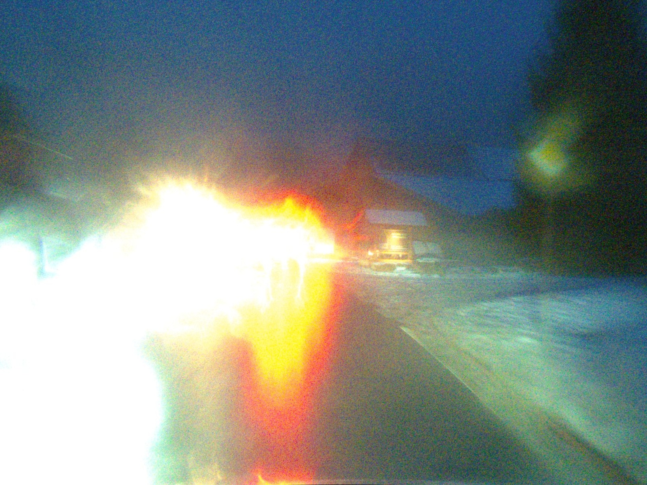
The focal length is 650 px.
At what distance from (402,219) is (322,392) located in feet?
83.2

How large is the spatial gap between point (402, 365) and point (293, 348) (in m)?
1.85

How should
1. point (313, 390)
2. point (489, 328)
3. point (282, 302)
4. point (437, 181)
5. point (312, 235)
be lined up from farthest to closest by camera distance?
point (312, 235)
point (437, 181)
point (282, 302)
point (489, 328)
point (313, 390)

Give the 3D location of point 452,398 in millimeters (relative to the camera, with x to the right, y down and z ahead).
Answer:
(1254, 1449, 6335)

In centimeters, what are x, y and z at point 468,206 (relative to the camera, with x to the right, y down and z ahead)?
(792, -187, 3552)

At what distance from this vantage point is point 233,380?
718 cm

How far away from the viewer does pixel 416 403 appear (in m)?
6.05

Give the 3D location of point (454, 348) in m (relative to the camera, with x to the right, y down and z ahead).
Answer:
(1.74, 1.35, 8.63)

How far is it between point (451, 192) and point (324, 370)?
34.3 m

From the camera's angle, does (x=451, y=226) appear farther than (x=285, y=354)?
Yes

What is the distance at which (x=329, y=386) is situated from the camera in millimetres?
6777

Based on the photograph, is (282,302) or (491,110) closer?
(491,110)

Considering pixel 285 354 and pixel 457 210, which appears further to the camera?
pixel 457 210

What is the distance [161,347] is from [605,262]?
20680mm

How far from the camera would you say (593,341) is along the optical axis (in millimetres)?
10566

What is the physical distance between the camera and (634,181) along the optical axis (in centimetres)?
2536

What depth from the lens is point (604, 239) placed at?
25.3 meters

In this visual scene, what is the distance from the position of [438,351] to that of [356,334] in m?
1.84

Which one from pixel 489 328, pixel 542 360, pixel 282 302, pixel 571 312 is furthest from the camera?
pixel 282 302

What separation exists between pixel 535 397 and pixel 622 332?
24.2ft

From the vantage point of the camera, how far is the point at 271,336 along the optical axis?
32.9 feet

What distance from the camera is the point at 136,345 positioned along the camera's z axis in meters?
9.41

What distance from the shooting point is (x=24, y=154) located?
37.4 meters
